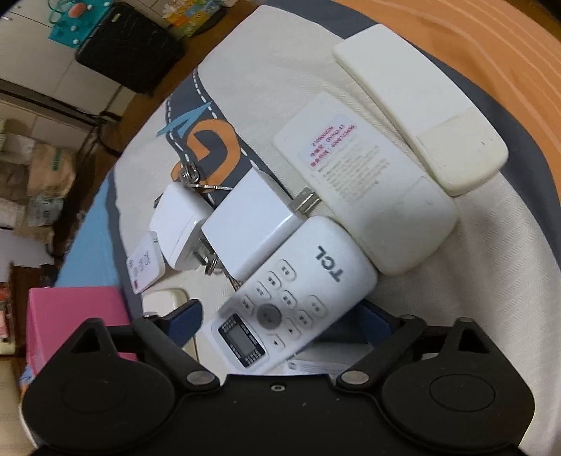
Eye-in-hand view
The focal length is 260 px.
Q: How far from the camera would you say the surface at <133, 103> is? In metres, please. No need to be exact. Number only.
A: 1.19
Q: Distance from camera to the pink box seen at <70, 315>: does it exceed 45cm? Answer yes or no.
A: No.
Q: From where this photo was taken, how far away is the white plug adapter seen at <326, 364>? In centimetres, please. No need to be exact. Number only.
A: 15
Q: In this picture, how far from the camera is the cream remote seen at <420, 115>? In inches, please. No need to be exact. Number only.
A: 5
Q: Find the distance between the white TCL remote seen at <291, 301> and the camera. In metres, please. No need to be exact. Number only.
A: 0.15
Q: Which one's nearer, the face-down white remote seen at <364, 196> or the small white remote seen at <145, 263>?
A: face-down white remote
